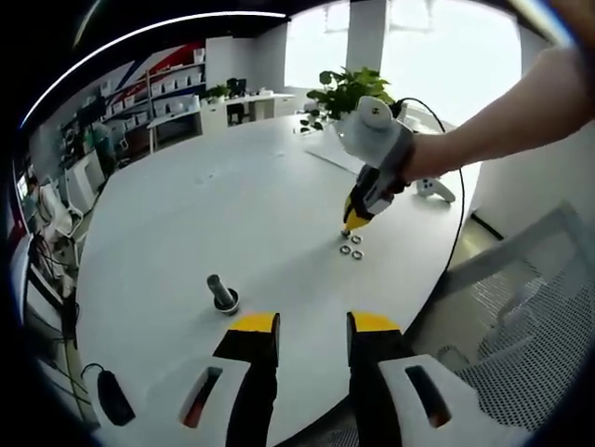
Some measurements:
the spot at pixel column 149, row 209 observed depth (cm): 39.6
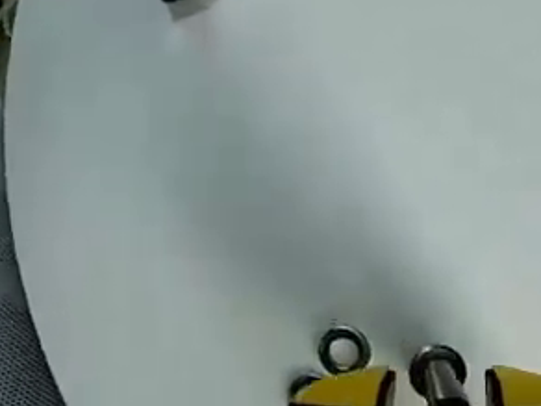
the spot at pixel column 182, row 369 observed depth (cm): 15.8
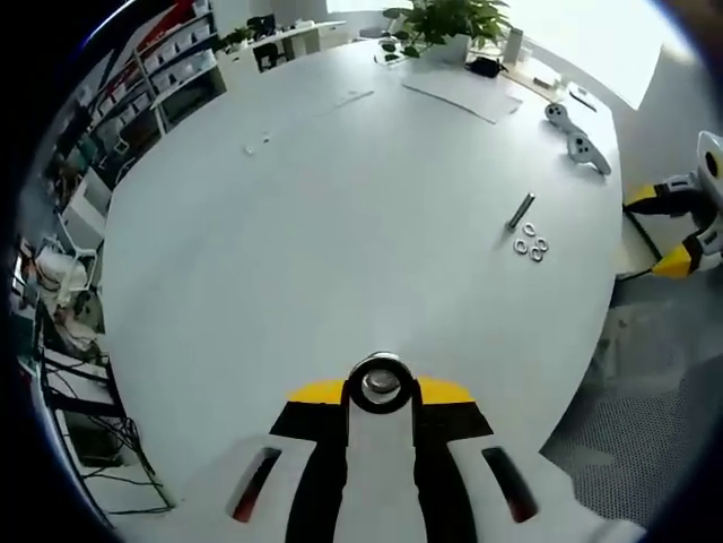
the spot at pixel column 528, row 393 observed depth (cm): 18.2
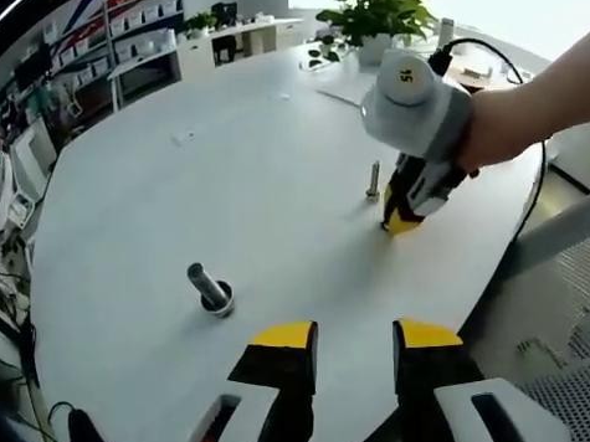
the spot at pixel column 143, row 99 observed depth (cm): 83.9
